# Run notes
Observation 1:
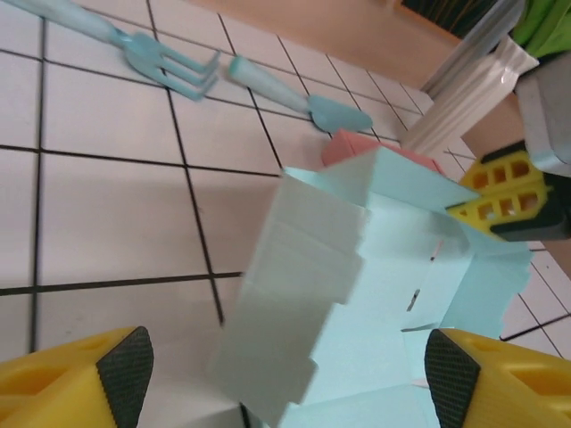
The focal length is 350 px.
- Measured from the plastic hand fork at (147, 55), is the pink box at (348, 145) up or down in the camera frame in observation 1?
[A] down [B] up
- A
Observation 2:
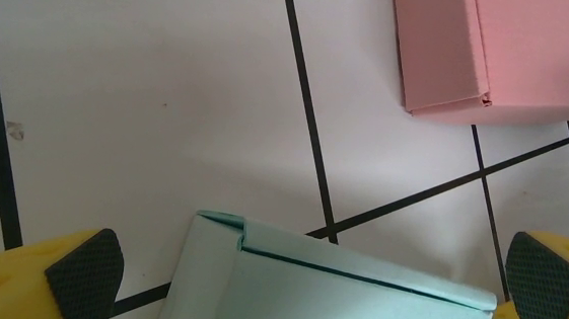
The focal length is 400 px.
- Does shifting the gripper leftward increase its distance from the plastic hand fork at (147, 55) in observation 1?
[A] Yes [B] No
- B
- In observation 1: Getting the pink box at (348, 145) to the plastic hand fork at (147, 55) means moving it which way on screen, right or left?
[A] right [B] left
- B
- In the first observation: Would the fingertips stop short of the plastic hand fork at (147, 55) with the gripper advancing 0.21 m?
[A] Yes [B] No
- A
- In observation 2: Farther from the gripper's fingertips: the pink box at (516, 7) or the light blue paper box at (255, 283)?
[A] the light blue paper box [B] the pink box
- B
